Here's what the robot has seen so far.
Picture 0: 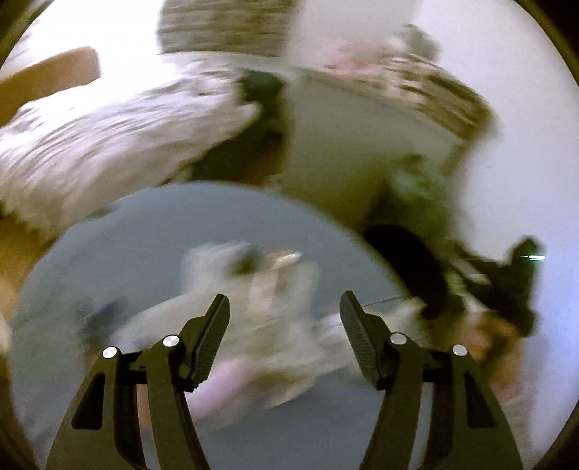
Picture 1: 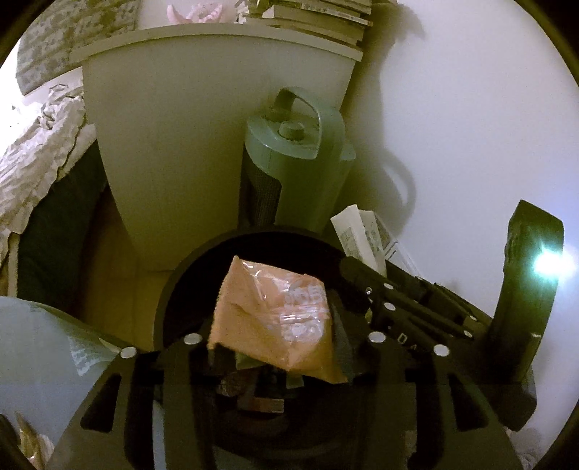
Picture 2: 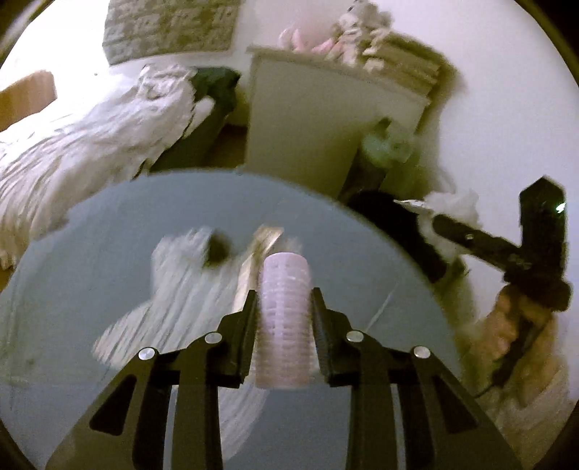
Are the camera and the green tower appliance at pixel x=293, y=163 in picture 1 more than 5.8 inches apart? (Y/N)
Y
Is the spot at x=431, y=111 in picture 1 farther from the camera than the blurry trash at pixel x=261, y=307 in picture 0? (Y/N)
Y
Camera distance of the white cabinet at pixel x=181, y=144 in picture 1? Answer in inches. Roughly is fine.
16 inches
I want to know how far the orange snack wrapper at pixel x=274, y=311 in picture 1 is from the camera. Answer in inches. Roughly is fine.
4 inches
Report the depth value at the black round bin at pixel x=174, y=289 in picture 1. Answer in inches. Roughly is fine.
8 inches
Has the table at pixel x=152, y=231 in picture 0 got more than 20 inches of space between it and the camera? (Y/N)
N
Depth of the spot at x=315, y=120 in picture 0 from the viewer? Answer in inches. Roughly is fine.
24 inches
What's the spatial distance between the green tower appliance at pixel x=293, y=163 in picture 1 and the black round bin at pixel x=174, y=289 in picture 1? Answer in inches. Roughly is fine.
9 inches
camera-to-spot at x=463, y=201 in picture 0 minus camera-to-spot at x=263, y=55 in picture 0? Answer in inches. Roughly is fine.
-29 inches
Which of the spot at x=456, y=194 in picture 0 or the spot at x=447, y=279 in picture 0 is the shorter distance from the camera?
the spot at x=447, y=279 in picture 0
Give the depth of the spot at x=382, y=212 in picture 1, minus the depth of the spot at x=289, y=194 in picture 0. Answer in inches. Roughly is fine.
-16 inches
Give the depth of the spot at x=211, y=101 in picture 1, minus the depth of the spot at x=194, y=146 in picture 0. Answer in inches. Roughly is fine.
-12 inches
